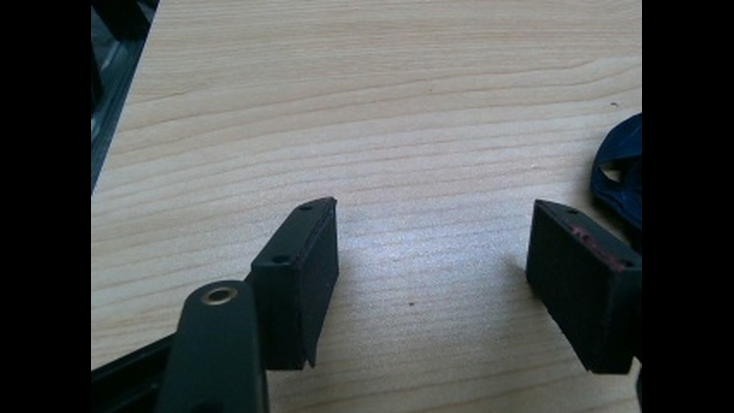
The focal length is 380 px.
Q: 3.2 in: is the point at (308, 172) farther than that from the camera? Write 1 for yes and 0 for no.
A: 1
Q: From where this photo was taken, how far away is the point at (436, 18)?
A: That's 6.6 in.
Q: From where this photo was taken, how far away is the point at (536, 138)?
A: Somewhere near 5.1 in.
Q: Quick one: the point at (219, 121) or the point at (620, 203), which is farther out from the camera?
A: I think the point at (219, 121).
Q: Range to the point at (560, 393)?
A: Depth: 3.5 in.
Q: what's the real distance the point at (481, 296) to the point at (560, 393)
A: The distance is about 1.2 in.
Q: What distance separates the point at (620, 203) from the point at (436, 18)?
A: About 4.5 in apart.
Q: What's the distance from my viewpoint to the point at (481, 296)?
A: I'd estimate 4.0 in.
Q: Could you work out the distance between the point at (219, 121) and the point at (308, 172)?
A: About 1.7 in.
